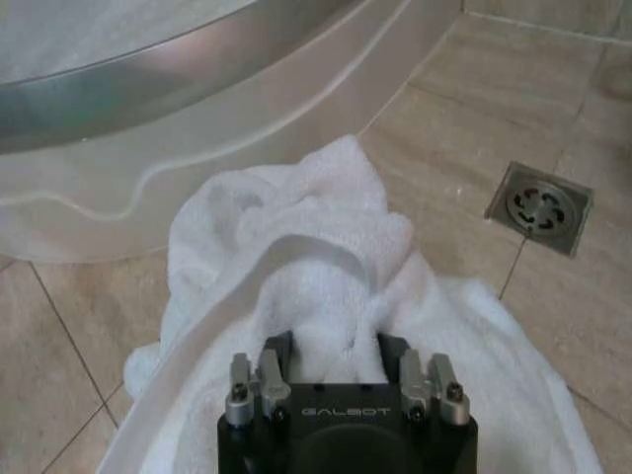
| deeper of the towel at (326, 277) and the spot at pixel (197, 263) | spot at pixel (197, 263) |
| farther target (the spot at pixel (193, 379), the spot at pixel (87, 386)) | spot at pixel (87, 386) |
| measured depth of the spot at pixel (143, 210) (mm) | 437 |
| dist the spot at pixel (76, 104) to the towel at (326, 277) (mm) | 354 |
| farther target (the spot at pixel (341, 191), the spot at pixel (458, 240)) | spot at pixel (458, 240) |
| camera-to-spot at pixel (76, 104) distance (mm) | 369 |
| Distance (the spot at pixel (458, 240), the spot at pixel (197, 263)) (mm) | 319 |
